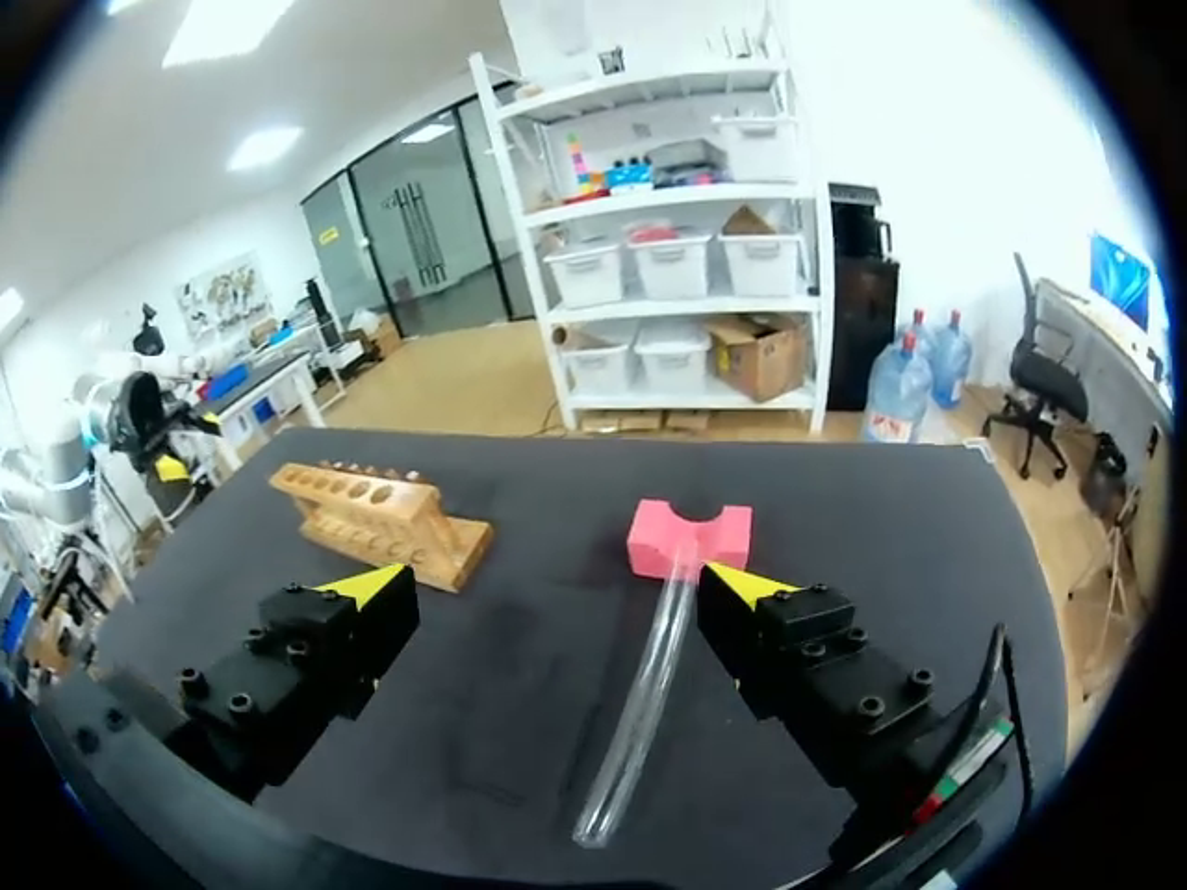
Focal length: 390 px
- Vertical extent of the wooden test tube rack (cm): 8.6
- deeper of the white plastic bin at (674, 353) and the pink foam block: white plastic bin
